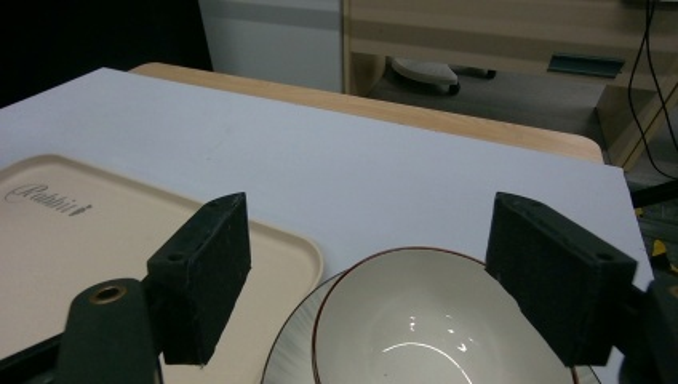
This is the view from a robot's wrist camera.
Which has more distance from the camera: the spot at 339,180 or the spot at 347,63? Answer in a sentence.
The spot at 347,63, it's more distant.
